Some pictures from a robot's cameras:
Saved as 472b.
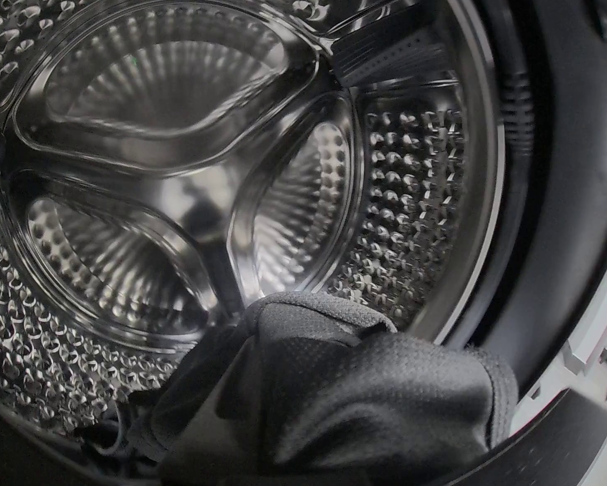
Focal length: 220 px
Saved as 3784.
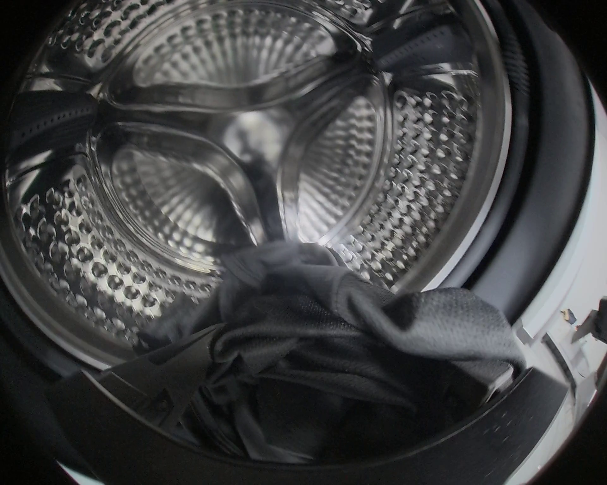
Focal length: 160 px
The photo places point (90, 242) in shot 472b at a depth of 0.17 metres.
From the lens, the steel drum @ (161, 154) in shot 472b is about 0.18 metres away.
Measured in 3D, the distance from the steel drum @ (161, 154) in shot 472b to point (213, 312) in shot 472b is 0.21 metres.
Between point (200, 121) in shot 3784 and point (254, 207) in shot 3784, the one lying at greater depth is point (254, 207) in shot 3784.
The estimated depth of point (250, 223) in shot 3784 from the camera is 0.24 metres.
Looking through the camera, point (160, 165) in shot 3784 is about 0.17 metres away.
